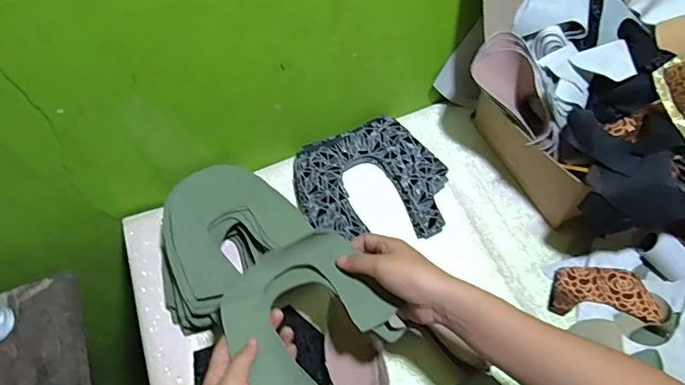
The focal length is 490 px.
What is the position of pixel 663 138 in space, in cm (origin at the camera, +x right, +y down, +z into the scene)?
(34.1, -5.7, 49.4)

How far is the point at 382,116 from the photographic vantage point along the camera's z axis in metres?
0.68

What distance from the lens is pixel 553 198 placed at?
568 mm

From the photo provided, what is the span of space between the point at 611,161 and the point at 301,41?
35.8 cm

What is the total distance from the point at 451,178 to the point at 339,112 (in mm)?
178

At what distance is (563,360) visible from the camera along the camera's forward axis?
36.7 cm

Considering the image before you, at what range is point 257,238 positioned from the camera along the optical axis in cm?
58.6

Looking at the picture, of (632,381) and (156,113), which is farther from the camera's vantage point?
(156,113)

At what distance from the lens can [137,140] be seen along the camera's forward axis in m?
0.58

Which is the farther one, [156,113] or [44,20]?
[156,113]

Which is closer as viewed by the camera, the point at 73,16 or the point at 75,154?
the point at 73,16

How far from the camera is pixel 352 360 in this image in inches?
20.93

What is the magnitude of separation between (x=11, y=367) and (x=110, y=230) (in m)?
0.19

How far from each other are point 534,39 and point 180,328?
1.793ft

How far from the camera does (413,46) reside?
1.988 ft

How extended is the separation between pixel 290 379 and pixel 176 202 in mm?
276

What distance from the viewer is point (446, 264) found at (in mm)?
605

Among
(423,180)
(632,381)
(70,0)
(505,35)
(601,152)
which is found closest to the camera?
(632,381)

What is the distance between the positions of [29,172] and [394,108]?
0.45 meters

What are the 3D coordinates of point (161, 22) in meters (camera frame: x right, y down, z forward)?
(-0.168, -0.158, 0.460)

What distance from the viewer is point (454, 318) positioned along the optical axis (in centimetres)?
41.4

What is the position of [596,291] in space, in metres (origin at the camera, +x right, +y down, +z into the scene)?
(0.297, 0.116, 0.553)

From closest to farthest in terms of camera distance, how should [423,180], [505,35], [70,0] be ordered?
[70,0] < [505,35] < [423,180]
